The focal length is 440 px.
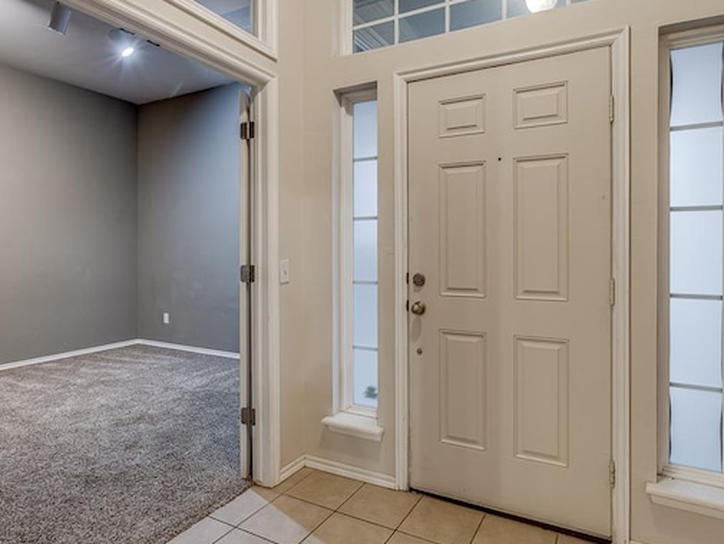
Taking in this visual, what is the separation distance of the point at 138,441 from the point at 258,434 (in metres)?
1.08

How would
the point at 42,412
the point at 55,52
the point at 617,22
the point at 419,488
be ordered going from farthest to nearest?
the point at 55,52 > the point at 42,412 > the point at 419,488 > the point at 617,22

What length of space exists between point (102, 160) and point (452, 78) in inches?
191

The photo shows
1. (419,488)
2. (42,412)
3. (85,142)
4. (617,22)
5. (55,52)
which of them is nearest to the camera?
(617,22)

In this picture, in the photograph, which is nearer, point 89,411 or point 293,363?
point 293,363

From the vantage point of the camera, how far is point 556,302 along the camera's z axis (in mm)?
1897

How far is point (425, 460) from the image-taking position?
87.9 inches

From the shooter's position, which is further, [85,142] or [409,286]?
[85,142]

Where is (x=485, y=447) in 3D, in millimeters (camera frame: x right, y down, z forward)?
(578, 811, 2079)

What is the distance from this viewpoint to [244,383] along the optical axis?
2.42 metres

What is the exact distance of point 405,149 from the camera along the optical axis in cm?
218

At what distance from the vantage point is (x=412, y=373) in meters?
2.24

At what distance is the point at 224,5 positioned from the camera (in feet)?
7.97

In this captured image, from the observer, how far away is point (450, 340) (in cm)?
214

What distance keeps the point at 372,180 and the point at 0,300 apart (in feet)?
14.2

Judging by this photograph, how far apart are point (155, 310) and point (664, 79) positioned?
222 inches

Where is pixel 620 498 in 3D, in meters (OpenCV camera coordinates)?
(1.05, 0.91, 1.80)

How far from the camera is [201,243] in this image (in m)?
5.27

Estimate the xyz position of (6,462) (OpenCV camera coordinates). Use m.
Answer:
(-2.03, 1.09, 2.67)

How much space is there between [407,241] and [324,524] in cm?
134

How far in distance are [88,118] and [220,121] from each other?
1556 mm

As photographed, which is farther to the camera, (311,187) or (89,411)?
(89,411)

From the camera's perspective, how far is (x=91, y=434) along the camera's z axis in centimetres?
307
